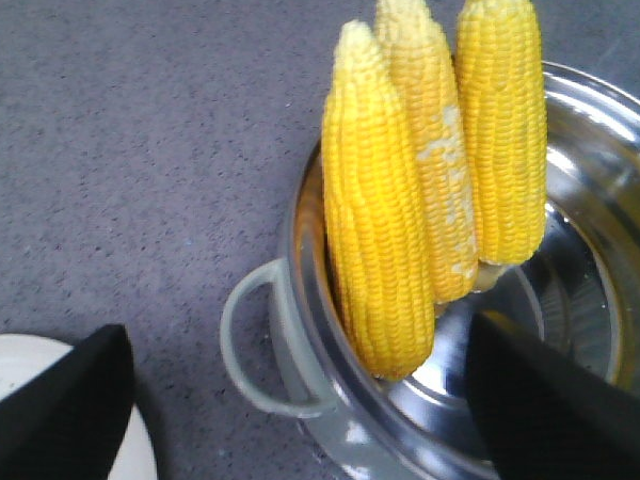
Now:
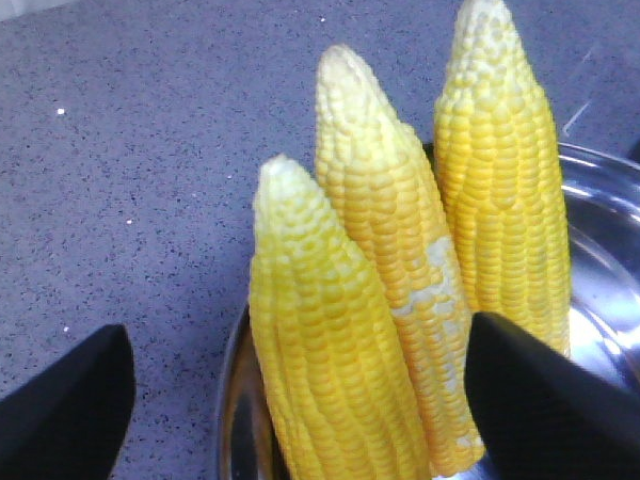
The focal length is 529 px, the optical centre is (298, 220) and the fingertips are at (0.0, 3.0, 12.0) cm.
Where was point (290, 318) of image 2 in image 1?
[350, 127]
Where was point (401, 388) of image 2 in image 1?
[415, 193]
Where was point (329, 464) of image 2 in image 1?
[363, 237]
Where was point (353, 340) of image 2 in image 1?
[388, 145]
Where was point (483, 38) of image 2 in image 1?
out of view
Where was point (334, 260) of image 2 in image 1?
[382, 91]
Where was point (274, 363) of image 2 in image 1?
[336, 162]
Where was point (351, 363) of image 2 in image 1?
[385, 160]
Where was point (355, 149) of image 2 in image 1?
[401, 32]
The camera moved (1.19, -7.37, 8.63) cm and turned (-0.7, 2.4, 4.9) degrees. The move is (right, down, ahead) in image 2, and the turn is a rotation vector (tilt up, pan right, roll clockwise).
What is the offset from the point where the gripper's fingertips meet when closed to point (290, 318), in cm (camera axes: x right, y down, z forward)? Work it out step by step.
In image 1: (350, 127)
Lens distortion: small
Corrected for the turn = (350, 127) rotated by (0.7, -2.4, -4.9) degrees = (319, 117)
Parallax in y = 117 - 318 = -201 px
Pixels from centre = 117 - 220 = -103 px
Depth = (focal length * move down - pixels from centre * move ahead) / parallax = (529 * (-7.37) - (-103) * 8.63) / (-201) = (-3898.73 - (-888.89)) / (-201) = -3009.84 / (-201) = 15.0 cm
Right of the camera = (x - centre x) * depth / focal length = (290 - 298) * 15.0 / 529 = -0.2 cm
Down from the camera = (y - centre y) * depth / focal length = (318 - 220) * 15.0 / 529 = 2.8 cm
Offset = (right, down, depth) - fingertips = (-0.2, 2.8, 15.0) - (0.0, 3.0, 12.0) = (-0.2, -0.2, 3.0) cm
Would the fingertips close on that exact spot? no
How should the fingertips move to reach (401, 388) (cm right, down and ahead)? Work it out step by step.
In image 1: (415, 193)
Lens distortion: small
Corrected for the turn = (415, 193) rotated by (0.7, -2.4, -4.9) degrees = (389, 178)
Parallax in y = 178 - 388 = -210 px
Pixels from centre = 178 - 220 = -42 px
Depth = (focal length * move down - pixels from centre * move ahead) / parallax = (529 * (-7.37) - (-42) * 8.63) / (-210) = (-3898.73 - (-362.46)) / (-210) = -3536.27 / (-210) = 16.8 cm
Right of the camera = (x - centre x) * depth / focal length = (401 - 298) * 16.8 / 529 = 3.3 cm
Down from the camera = (y - centre y) * depth / focal length = (388 - 220) * 16.8 / 529 = 5.3 cm
Offset = (right, down, depth) - fingertips = (3.3, 5.3, 16.8) - (0.0, 3.0, 12.0) = (3.3, 2.3, 4.8) cm
Would the fingertips close on that exact spot? no
